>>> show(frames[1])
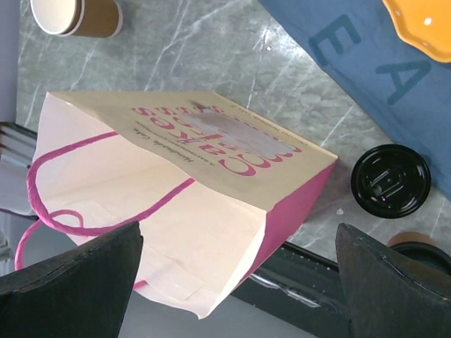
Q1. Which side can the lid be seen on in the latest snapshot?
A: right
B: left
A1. A

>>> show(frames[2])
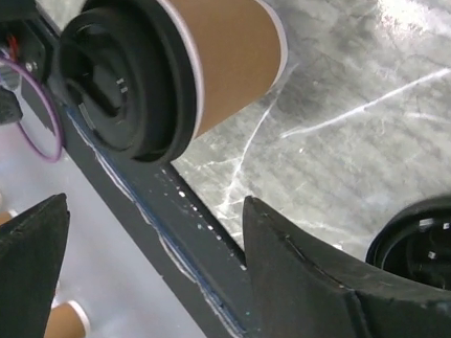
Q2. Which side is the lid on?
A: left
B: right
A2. A

